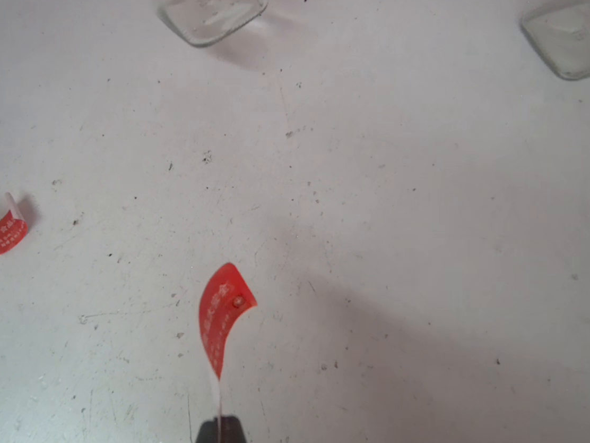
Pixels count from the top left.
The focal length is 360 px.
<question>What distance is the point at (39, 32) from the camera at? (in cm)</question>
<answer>The point at (39, 32) lies at roughly 24.2 centimetres from the camera.</answer>
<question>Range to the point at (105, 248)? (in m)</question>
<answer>The point at (105, 248) has a depth from the camera of 0.193 metres.</answer>
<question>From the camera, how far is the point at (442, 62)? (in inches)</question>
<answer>From where the picture was taken, the point at (442, 62) is about 10.2 inches away.</answer>
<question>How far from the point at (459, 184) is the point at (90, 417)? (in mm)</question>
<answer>The Euclidean distance from the point at (90, 417) to the point at (459, 184) measures 235 millimetres.</answer>
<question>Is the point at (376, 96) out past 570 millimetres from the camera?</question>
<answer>no</answer>
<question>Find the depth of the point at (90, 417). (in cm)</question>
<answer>From the lens, the point at (90, 417) is about 16.3 centimetres away.</answer>
